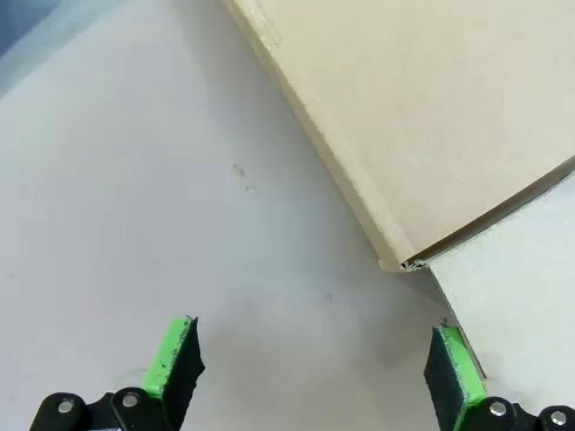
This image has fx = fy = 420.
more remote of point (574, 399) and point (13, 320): point (13, 320)
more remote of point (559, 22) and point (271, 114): point (271, 114)
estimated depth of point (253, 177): 25.3 cm
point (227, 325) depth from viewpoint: 24.5 cm
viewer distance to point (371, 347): 23.2 cm
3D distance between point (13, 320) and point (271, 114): 24.3 cm
